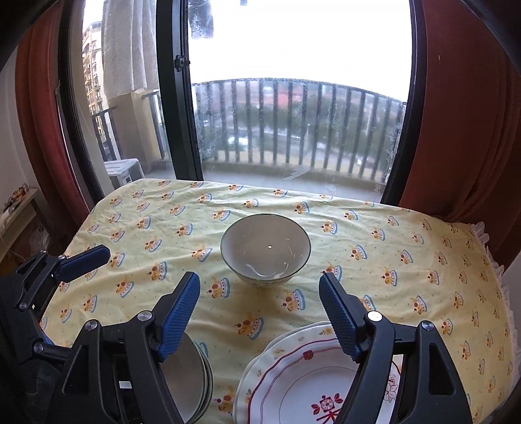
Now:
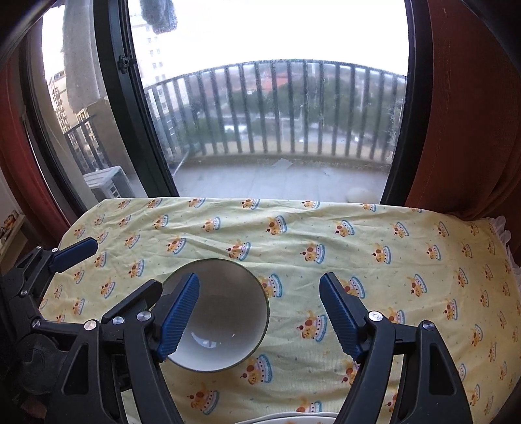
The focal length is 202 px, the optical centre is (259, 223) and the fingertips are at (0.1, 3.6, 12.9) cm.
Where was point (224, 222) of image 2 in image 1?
[261, 202]
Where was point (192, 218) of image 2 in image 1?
[233, 198]
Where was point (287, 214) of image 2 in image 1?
[309, 201]
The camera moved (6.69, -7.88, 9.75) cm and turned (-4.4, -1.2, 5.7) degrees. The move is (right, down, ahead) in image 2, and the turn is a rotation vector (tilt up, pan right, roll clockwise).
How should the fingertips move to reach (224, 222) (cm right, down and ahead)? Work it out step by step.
In image 1: (261, 202)
Lens distortion: small
Corrected for the turn = (261, 202) rotated by (4.4, 1.2, -5.7) degrees = (262, 186)
Disparity in x = 262 − 224 = 38 px
Pixels from centre = 262 − 259 = 3 px
Depth = (focal length × move right − pixels from centre × move ahead) / disparity = (202 × 6.69 − 3 × 9.75) / 38 = (1351.38 − 29.25) / 38 = 1322.13 / 38 = 34.8 cm
Right of the camera = (x − centre x) × depth / focal length = (224 − 259) × 34.8 / 202 = -6.0 cm
Down from the camera = (y − centre y) × depth / focal length = (222 − 223) × 34.8 / 202 = -0.2 cm
Offset = (right, down, depth) − fingertips = (-6.0, -0.2, 34.8) − (0.1, 3.6, 12.9) = (-6.1, -3.8, 21.9) cm
If I closed now, would that point be between the fingertips? no
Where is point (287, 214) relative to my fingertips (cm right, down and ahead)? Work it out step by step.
In image 1: (309, 201)
Lens distortion: small
Corrected for the turn = (309, 201) rotated by (4.4, 1.2, -5.7) degrees = (311, 180)
Disparity in y = 180 − 214 = -34 px
Pixels from centre = 180 − 223 = -43 px
Depth = (focal length × move down − pixels from centre × move ahead) / disparity = (202 × (-7.88) − (-43) × 9.75) / (-34) = (-1591.76 − (-419.25)) / (-34) = -1172.51 / (-34) = 34.5 cm
Right of the camera = (x − centre x) × depth / focal length = (287 − 259) × 34.5 / 202 = 4.8 cm
Down from the camera = (y − centre y) × depth / focal length = (214 − 223) × 34.5 / 202 = -1.5 cm
Offset = (right, down, depth) − fingertips = (4.8, -1.5, 34.5) − (0.1, 3.6, 12.9) = (4.7, -5.1, 21.6) cm
If I closed now, would that point be between the fingertips? no
